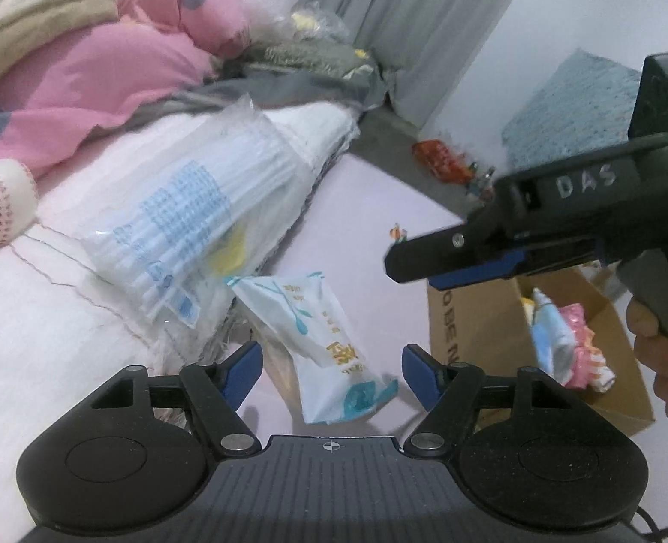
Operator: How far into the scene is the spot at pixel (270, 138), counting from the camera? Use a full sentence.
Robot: The camera is separated from the spot at pixel (270, 138) by 27.6 cm.
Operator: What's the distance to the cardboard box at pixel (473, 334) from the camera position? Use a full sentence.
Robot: The distance between the lens and the cardboard box at pixel (473, 334) is 24.1 cm.
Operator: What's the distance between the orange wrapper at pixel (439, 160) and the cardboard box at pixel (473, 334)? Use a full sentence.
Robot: distance from the orange wrapper at pixel (439, 160) to the cardboard box at pixel (473, 334) is roughly 198.5 cm
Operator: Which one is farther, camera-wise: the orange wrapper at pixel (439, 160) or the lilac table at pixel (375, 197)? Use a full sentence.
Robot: Of the pair the orange wrapper at pixel (439, 160) and the lilac table at pixel (375, 197), the one farther out is the orange wrapper.
